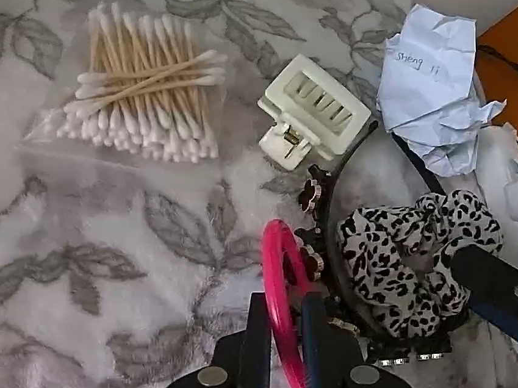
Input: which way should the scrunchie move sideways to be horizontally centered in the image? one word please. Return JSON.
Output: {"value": "left"}
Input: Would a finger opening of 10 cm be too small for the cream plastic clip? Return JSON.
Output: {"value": false}
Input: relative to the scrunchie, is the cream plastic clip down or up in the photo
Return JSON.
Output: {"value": "up"}
